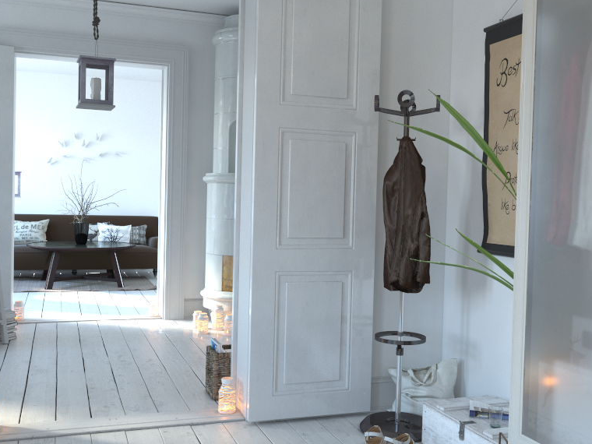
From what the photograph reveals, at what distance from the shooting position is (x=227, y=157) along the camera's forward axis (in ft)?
19.8

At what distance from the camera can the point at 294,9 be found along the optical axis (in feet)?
11.3

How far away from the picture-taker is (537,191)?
458 centimetres

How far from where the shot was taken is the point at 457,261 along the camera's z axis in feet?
12.3

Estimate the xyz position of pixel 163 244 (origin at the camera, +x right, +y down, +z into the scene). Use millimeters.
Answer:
(-1210, 211, 6355)

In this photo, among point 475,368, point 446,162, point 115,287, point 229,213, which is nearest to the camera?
point 475,368

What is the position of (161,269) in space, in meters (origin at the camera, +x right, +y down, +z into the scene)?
(-1.25, 0.45, 6.46)

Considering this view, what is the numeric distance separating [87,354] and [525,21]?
3.90 m

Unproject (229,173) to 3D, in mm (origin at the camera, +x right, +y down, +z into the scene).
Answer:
(-573, -419, 5958)

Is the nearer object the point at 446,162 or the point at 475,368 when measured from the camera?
the point at 475,368

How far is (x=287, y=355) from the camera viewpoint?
11.5 feet

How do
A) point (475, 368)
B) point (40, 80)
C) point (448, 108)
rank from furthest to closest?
point (40, 80), point (475, 368), point (448, 108)

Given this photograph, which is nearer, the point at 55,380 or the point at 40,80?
the point at 55,380

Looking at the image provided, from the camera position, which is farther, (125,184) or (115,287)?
(125,184)

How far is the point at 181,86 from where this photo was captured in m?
6.31

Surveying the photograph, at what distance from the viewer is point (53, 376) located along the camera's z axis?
14.1 ft

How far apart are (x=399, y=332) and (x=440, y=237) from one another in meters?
0.70

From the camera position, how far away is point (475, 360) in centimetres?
357

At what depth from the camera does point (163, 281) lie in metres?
6.37

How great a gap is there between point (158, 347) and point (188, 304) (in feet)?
4.24

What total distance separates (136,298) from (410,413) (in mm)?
4665

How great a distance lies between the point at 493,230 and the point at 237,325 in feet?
4.74

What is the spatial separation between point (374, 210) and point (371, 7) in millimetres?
1053
